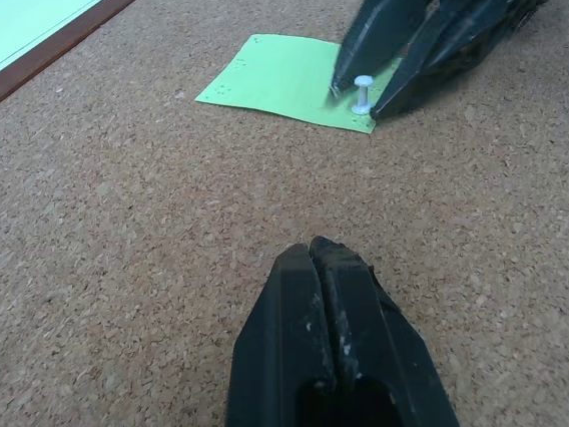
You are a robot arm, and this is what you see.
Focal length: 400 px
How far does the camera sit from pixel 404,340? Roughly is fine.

0.07 metres

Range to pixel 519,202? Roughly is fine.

0.11 metres

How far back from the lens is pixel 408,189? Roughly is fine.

0.12 metres

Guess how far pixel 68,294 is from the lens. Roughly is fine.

0.11 metres

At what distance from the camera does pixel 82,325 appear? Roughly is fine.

0.10 metres

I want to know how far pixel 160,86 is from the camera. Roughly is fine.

0.17 metres

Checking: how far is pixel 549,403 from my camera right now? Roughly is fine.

0.08 metres

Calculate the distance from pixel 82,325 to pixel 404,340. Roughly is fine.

0.08 metres

